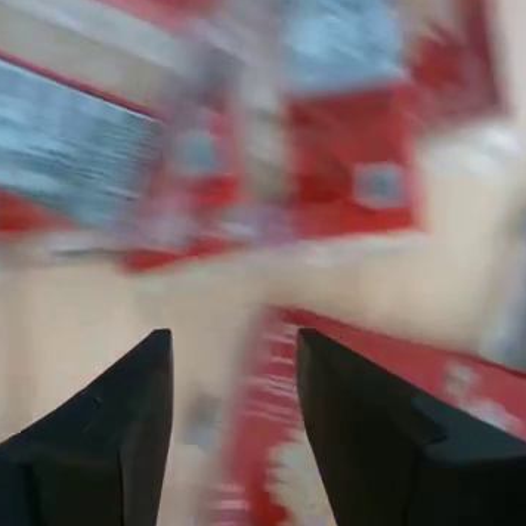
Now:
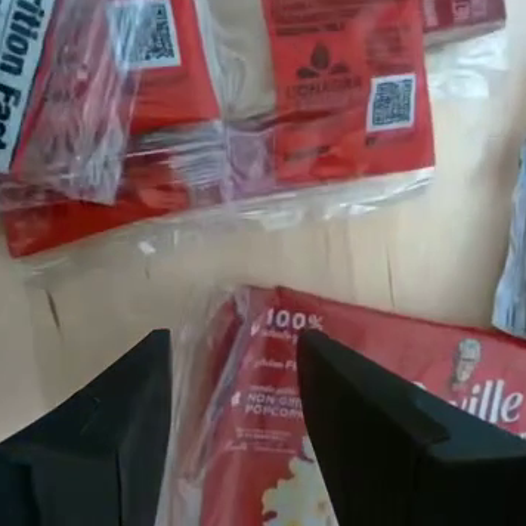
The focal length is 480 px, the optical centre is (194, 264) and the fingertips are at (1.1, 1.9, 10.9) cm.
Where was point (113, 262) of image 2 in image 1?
[189, 284]
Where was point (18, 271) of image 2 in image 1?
[130, 286]
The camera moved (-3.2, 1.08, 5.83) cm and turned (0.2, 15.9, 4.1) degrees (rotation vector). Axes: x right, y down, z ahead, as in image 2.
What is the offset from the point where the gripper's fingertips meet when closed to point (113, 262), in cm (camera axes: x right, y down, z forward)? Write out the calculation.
Same point in image 1: (189, 284)
Lens distortion: small
With the camera's turn undone = (189, 284) rotated by (-0.2, -15.9, -4.1) degrees = (54, 292)
Parallax in x = 54 - 113 = -59 px
Pixels from centre = 54 - 194 = -140 px
Depth = (focal length * move right - pixels from centre * move ahead) / parallax = (480 * (-3.2) - (-140) * 5.83) / (-59) = (-1536 - (-816.2)) / (-59) = -719.8 / (-59) = 12.2 cm
Right of the camera = (x - centre x) * depth / focal length = (113 - 194) * 12.2 / 480 = -2.1 cm
Down from the camera = (y - centre y) * depth / focal length = (262 - 264) * 12.2 / 480 = -0.1 cm
From the fingertips = (right, down, depth) - fingertips = (-2.1, -0.1, 12.2) - (1.1, 1.9, 10.9) = (-3.2, -2.0, 1.3) cm
Between the fingers? no
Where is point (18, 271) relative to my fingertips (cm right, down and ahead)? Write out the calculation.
Same point in image 1: (130, 286)
Lens distortion: small
With the camera's turn undone = (130, 286) rotated by (-0.2, -15.9, -4.1) degrees = (-13, 299)
Parallax in x = -13 - 18 = -31 px
Pixels from centre = -13 - 194 = -207 px
Depth = (focal length * move right - pixels from centre * move ahead) / parallax = (480 * (-3.2) - (-207) * 5.83) / (-31) = (-1536 - (-1206.81)) / (-31) = -329.19 / (-31) = 10.6 cm
Right of the camera = (x - centre x) * depth / focal length = (18 - 194) * 10.6 / 480 = -3.9 cm
Down from the camera = (y - centre y) * depth / focal length = (271 - 264) * 10.6 / 480 = 0.2 cm
From the fingertips = (right, down, depth) - fingertips = (-3.9, 0.2, 10.6) - (1.1, 1.9, 10.9) = (-5.0, -1.7, -0.3) cm
Between the fingers? maybe
